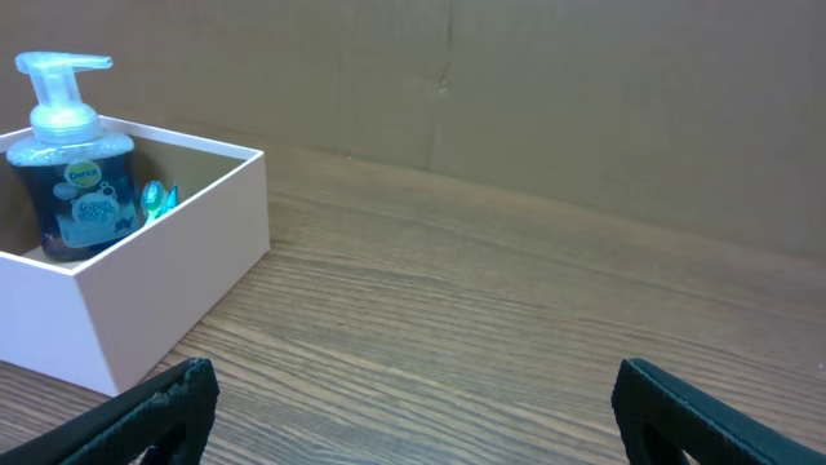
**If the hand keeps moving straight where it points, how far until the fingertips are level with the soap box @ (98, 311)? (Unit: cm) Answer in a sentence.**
The remaining forward travel before the fingers are even with the soap box @ (98, 311) is 11.9cm.

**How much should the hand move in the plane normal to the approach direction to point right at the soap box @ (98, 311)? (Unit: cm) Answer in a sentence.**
To center the soap box @ (98, 311) on the tool axis, the gripper moves 17.4cm to the left and 6.6cm down.

